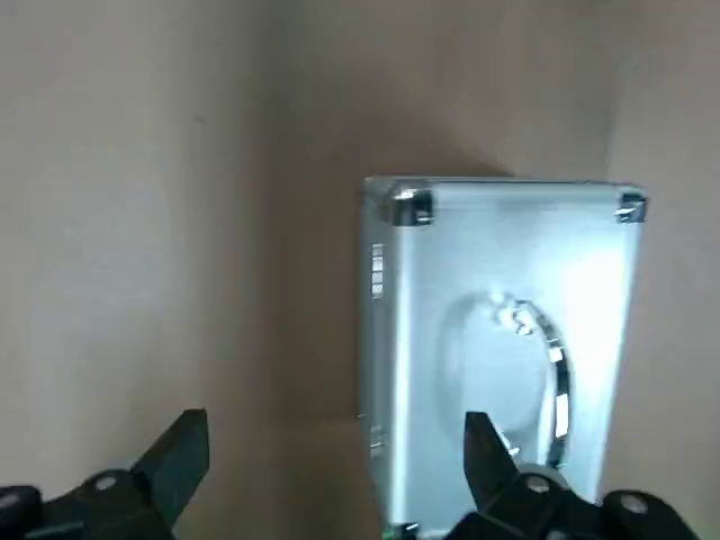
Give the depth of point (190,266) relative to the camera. Point (190,266) sits about 0.396m away.
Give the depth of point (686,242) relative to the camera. Point (686,242) sits about 0.447m away.
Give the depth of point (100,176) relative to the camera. Point (100,176) sits about 0.368m away.
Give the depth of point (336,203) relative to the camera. Point (336,203) sits about 0.396m away.
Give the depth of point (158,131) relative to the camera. Point (158,131) sits about 0.365m away.
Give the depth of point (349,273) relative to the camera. Point (349,273) sits about 0.414m away.
